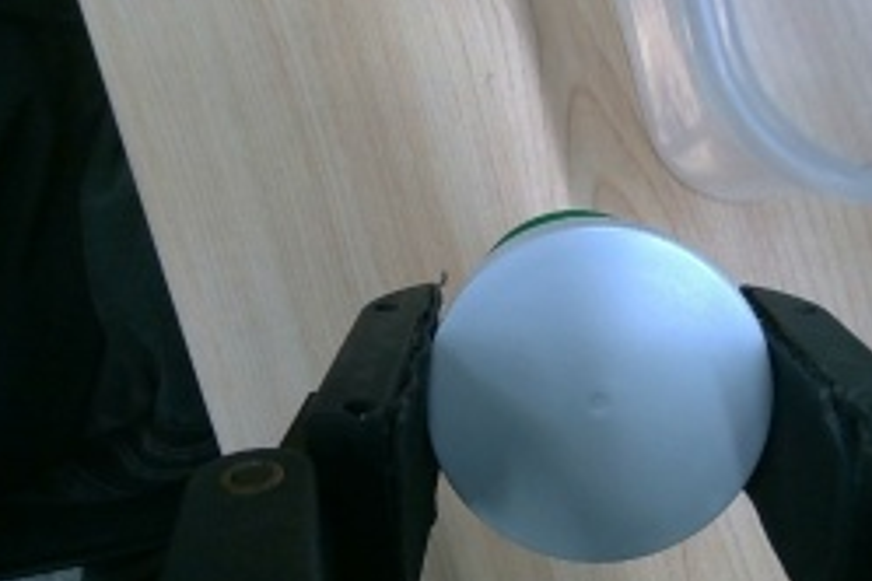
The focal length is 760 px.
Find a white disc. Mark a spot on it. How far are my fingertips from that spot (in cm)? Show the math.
Where the fingertips would meet: at (584, 341), depth: about 11.2 cm
White disc: at (600, 397), depth: about 8.4 cm
Ahead = object depth - fingertip depth = 8.4 - 11.2 = -2.8 cm
Right of the fingertips: about 0.0 cm
Down from the fingertips: about 0.4 cm
Distance = sqrt(ahead^2 + right^2 + down^2) = sqrt((-2.8)^2 + 0.0^2 + 0.4^2) = 2.8 cm
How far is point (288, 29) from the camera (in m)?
0.22
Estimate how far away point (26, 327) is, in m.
0.29
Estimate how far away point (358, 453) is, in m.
0.07
